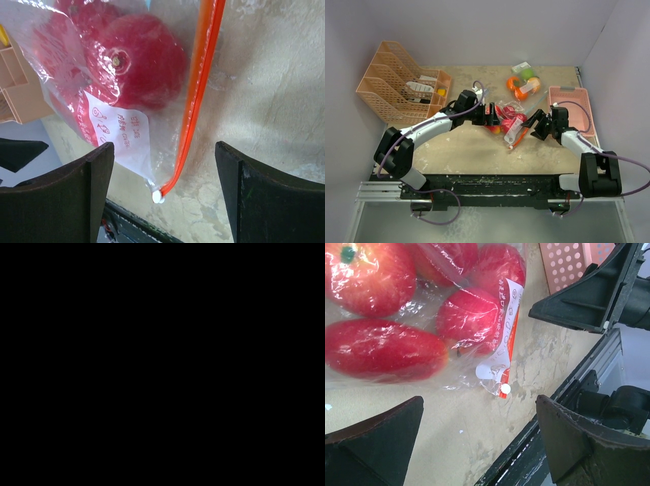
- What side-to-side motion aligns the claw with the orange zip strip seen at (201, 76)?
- 25mm right
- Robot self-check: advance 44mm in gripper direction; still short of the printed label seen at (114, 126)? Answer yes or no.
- No
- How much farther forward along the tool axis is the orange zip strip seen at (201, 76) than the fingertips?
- 26mm
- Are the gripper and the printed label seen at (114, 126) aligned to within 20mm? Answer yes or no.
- No
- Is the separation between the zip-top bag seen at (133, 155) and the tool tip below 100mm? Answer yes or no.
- Yes
